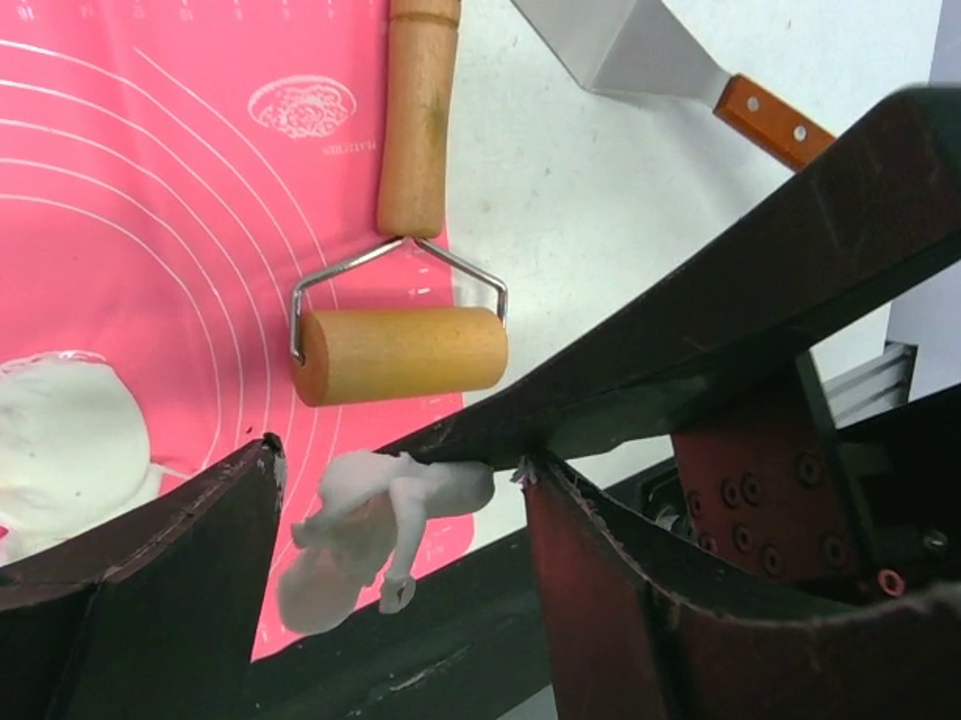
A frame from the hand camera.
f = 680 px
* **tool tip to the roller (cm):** 12.8
